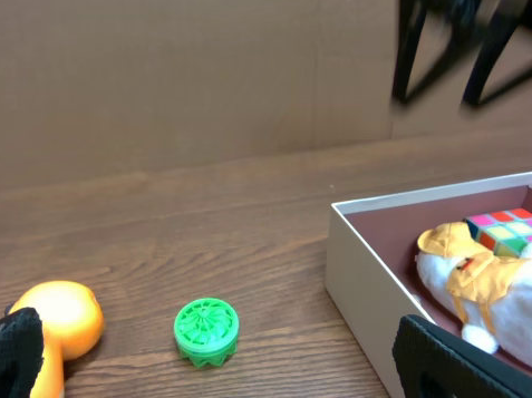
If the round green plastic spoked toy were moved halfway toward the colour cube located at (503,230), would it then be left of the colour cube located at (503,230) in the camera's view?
Yes
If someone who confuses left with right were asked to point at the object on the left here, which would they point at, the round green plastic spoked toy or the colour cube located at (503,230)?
The colour cube
